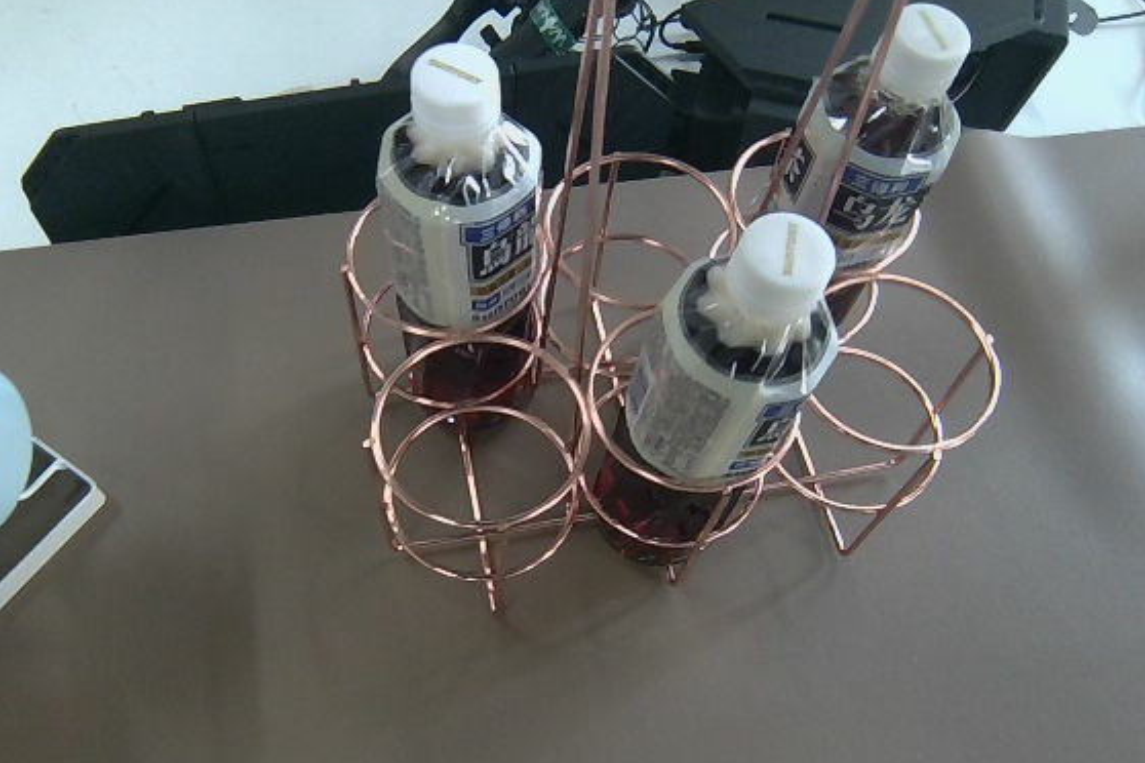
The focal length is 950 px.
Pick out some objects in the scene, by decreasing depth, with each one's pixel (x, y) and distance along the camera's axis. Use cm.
- clear plastic bottle: [910, 132]; 36.0 cm
- clear plastic bottle: [458, 179]; 34.3 cm
- clear plastic bottle: [729, 362]; 31.2 cm

